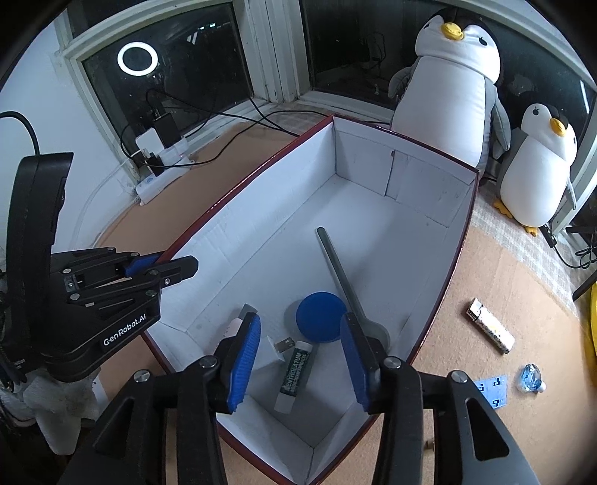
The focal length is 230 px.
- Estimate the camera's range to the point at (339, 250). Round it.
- Looks like 26 centimetres.
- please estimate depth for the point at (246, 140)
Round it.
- Close to 42 centimetres.
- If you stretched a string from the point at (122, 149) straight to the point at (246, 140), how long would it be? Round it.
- Roughly 26 centimetres.
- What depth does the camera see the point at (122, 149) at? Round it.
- Around 31 centimetres.
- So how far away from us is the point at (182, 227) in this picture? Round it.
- Close to 32 centimetres.
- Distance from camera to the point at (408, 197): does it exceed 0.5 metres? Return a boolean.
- false
